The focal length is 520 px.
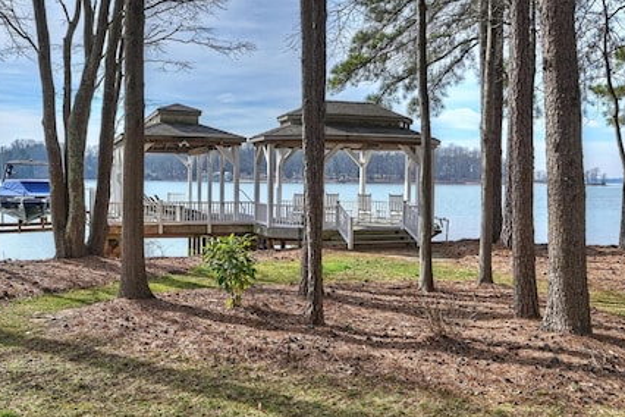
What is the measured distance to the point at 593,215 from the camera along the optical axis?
45.5m

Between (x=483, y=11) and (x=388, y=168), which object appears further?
(x=388, y=168)

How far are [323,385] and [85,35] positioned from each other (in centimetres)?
1044

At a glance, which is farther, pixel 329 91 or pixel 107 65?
pixel 329 91

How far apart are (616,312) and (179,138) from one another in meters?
11.6

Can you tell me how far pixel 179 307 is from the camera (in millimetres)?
6377

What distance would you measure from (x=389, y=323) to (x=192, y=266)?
561 centimetres

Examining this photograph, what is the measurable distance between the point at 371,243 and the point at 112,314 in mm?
9741

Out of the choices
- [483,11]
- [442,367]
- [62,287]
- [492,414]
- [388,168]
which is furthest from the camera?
[388,168]

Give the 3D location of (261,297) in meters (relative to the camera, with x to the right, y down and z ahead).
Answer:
(-0.70, 1.20, 7.07)

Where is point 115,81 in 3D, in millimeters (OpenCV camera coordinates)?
(-4304, -2767, 10960)

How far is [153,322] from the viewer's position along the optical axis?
223 inches

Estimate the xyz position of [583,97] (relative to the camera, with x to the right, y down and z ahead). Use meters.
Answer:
(6.65, -2.76, 13.49)

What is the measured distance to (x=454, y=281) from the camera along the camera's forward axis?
9275 mm

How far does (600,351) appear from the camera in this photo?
4825mm

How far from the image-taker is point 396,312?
6614 mm

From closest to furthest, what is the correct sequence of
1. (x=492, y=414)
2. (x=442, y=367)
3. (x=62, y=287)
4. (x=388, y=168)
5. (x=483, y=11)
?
1. (x=492, y=414)
2. (x=442, y=367)
3. (x=62, y=287)
4. (x=483, y=11)
5. (x=388, y=168)

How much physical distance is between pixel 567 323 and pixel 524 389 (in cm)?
153

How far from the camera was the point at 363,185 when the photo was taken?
704 inches

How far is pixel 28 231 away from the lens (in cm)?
1788

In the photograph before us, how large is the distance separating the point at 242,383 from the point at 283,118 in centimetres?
1317

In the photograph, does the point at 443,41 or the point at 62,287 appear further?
the point at 443,41

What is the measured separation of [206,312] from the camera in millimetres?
6163
